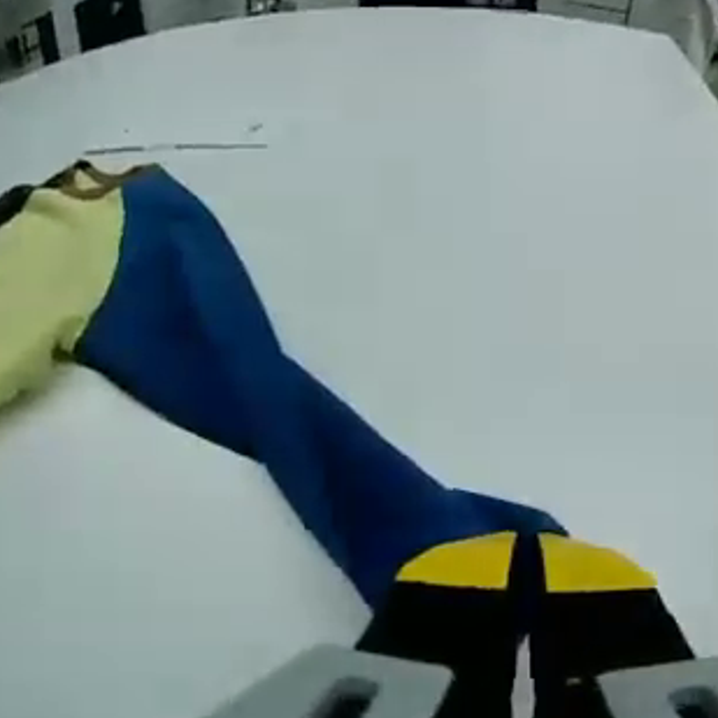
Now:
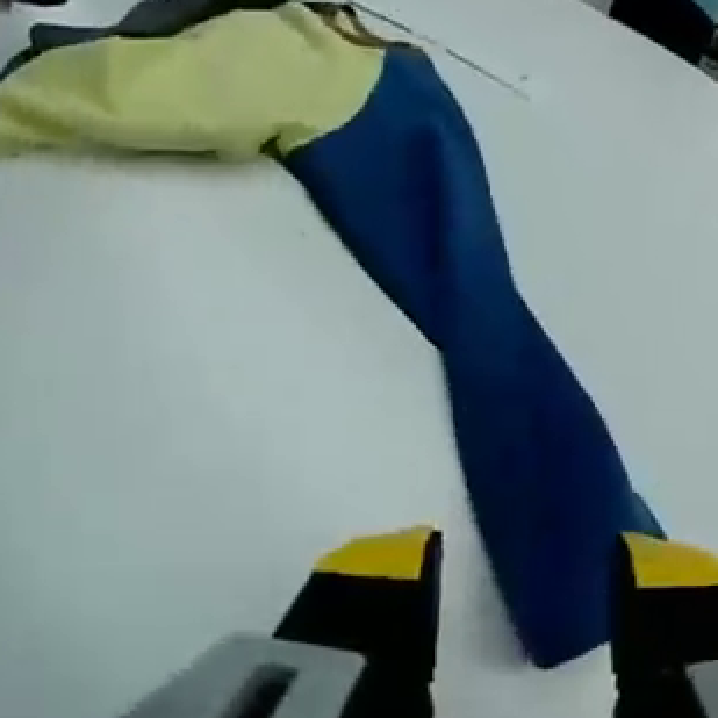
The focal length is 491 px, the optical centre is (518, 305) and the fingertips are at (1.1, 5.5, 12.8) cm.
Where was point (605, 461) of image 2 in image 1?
[412, 479]
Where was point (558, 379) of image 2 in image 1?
[345, 429]
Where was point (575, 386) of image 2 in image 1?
[362, 427]
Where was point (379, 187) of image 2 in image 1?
[152, 333]
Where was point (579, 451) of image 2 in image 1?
[384, 484]
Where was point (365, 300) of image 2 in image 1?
[186, 451]
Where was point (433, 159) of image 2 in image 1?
[181, 277]
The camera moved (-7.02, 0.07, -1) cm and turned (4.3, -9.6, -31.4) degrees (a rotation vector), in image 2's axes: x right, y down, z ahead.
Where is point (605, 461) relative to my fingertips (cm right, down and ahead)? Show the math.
Match in image 1: (412, 479)
Lens distortion: small
Corrected for the turn = (412, 479) rotated by (-4.3, 9.6, 31.4) degrees = (407, 454)
Disparity in x = 407 − 605 = -198 px
Pixels from centre = 407 − 518 = -111 px
Depth = (focal length × move right − pixels from centre × move ahead) ÷ disparity = (491 × (-7.02) − (-111) × (-1)) ÷ (-198) = (-3446.82 − 111) ÷ (-198) = -3557.82 ÷ (-198) = 18.0 cm
Right of the camera ≈ 3.3 cm
Down from the camera ≈ 6.0 cm
Offset = (right, down, depth) − fingertips = (3.3, 6.0, 18.0) − (1.1, 5.5, 12.8) = (2.2, 0.5, 5.2) cm
Between the fingers? no
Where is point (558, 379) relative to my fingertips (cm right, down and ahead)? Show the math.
Match in image 1: (345, 429)
Lens distortion: large, but it has little effect on this depth
Corrected for the turn = (345, 429) rotated by (-4.3, 9.6, 31.4) degrees = (381, 376)
Disparity in x = 381 − 558 = -177 px
Pixels from centre = 381 − 518 = -137 px
Depth = (focal length × move right − pixels from centre × move ahead) ÷ disparity = (491 × (-7.02) − (-137) × (-1)) ÷ (-177) = (-3446.82 − 137) ÷ (-177) = -3583.82 ÷ (-177) = 20.2 cm
Right of the camera = (x − centre x) × depth ÷ focal length = (558 − 518) × 20.2 ÷ 491 = 1.6 cm
Down from the camera = (y − centre y) × depth ÷ focal length = (379 − 305) × 20.2 ÷ 491 = 3.0 cm
Offset = (right, down, depth) − fingertips = (1.6, 3.0, 20.2) − (1.1, 5.5, 12.8) = (0.5, -2.5, 7.4) cm
Between the fingers? no
